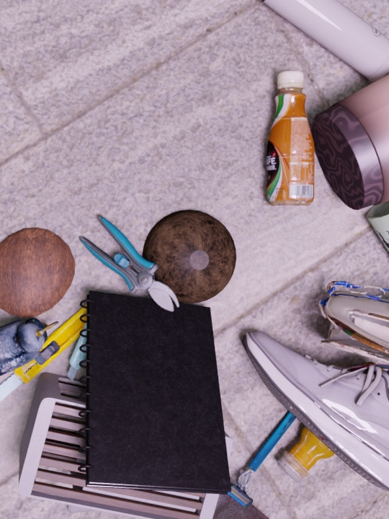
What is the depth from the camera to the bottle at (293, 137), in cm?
83.4
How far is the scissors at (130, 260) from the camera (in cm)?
81.4
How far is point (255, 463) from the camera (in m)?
0.868
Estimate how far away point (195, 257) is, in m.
0.801
